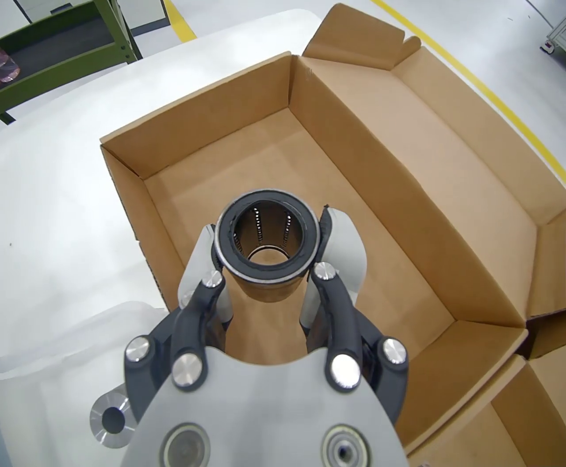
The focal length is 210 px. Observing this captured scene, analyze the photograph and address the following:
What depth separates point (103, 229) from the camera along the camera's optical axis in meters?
0.232

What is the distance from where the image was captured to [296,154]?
0.250m

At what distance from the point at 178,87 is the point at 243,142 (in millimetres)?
136

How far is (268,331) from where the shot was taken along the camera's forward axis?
194mm

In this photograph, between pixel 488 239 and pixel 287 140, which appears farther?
pixel 287 140

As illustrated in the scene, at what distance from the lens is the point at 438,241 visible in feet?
0.559

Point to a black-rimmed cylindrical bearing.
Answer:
(269, 290)

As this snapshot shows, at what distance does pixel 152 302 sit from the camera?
8.18 inches

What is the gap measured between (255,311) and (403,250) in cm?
16.2

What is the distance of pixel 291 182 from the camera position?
24.0 centimetres

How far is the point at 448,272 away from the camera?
176mm

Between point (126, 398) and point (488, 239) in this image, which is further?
point (488, 239)

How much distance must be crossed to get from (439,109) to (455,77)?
0.055 metres

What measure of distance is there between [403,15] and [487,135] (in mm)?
1760

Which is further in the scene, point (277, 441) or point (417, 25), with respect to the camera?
point (417, 25)

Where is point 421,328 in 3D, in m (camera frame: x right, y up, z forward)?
(0.141, -0.101, 0.191)

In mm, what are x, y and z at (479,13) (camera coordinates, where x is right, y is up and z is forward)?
(1580, 1596, 1341)

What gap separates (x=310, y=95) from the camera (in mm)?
225
